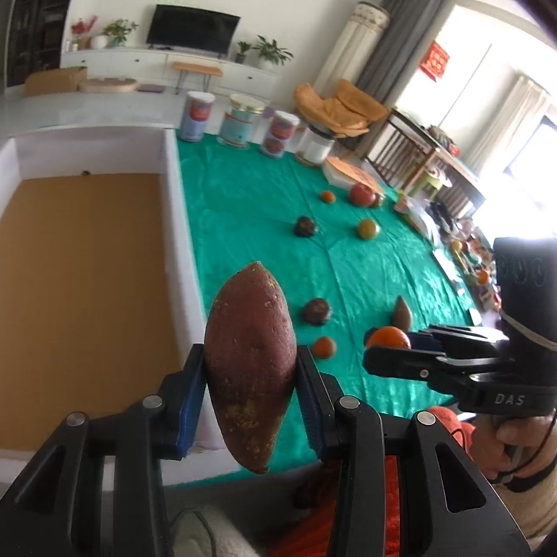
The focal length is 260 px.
If I'm looking through this camera, how far away is the green cloth located at (252,214) in millimetres? Say it as you would aloud.

four hundred sixty-eight millimetres

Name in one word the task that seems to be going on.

Sorting

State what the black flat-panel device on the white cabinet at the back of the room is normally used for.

Watching shows or videos

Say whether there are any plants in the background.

Yes, there are plants

The sweet potato located at (251,364): how wide in millimetres? Say it as you would aloud.

thirty-six millimetres

